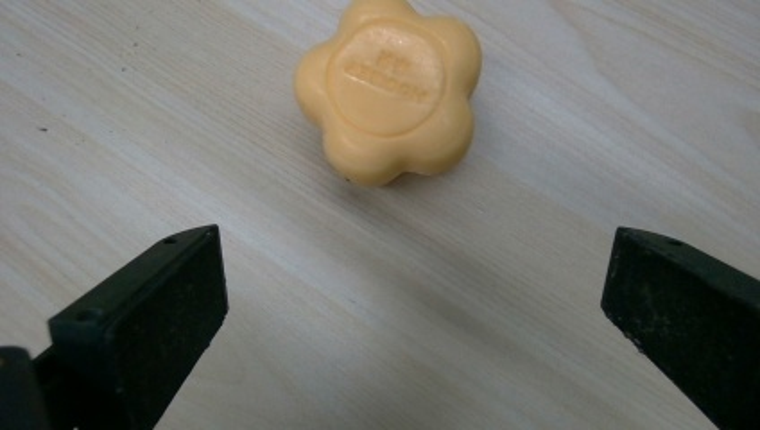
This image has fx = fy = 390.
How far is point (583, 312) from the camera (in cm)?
15.0
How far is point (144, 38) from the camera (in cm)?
17.2
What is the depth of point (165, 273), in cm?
7.0
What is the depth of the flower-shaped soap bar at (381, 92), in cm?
13.0
